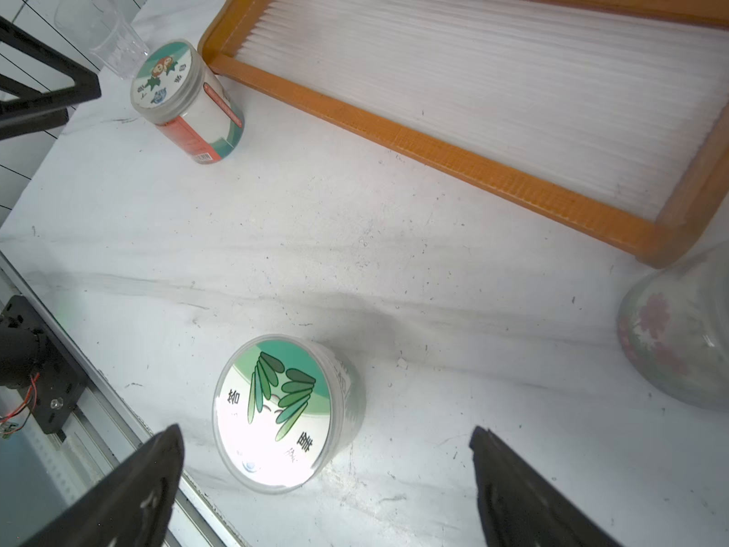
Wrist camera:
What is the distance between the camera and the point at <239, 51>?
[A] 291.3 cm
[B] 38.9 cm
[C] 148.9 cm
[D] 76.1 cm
B
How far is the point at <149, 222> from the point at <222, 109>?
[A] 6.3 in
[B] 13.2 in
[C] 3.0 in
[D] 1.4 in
A
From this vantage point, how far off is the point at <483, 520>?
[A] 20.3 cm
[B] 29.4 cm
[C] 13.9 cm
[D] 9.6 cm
D
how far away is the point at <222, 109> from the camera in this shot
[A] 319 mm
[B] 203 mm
A
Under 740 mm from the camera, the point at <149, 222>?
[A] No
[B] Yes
B
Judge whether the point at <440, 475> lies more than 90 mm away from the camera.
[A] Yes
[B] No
A
